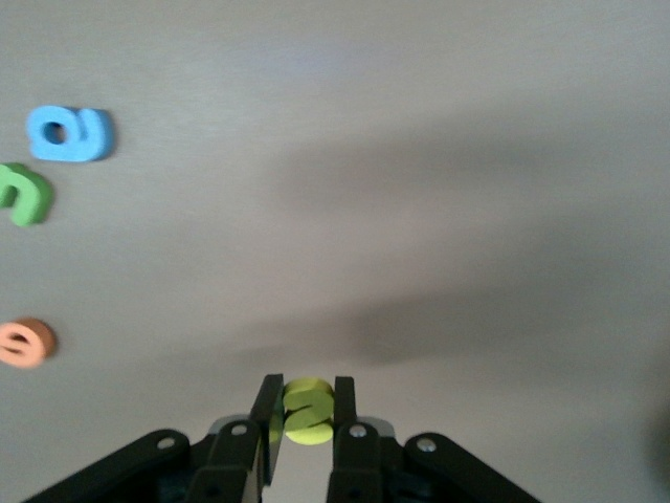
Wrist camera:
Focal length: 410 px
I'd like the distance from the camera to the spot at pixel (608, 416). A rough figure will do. ~9 inches
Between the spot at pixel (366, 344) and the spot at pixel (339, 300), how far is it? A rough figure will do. ~1 inch
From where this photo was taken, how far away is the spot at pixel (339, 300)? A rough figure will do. ~8 inches
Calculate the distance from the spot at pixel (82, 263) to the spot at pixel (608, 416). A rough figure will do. ~12 inches
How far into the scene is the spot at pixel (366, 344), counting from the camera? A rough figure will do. ~8 inches
